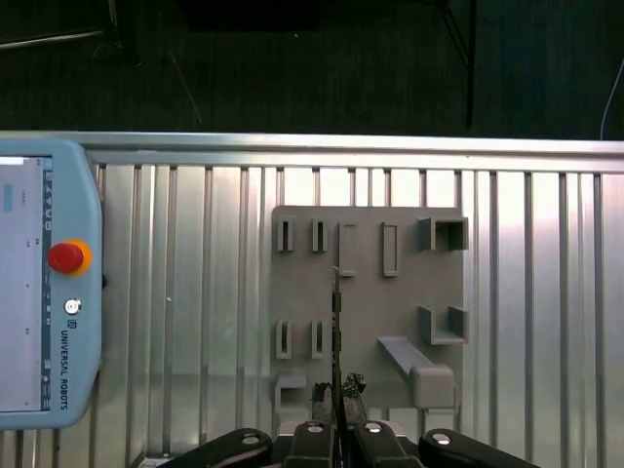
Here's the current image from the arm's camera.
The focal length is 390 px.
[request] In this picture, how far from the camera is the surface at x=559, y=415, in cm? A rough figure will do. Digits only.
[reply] 42
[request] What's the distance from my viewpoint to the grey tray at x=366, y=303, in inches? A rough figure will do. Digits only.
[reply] 16
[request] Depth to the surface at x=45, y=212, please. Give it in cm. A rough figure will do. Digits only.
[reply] 39
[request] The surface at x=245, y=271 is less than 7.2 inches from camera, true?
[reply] no
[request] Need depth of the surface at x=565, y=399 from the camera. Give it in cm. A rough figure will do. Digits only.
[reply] 42
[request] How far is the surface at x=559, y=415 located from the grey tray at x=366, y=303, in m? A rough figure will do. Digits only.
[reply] 0.25
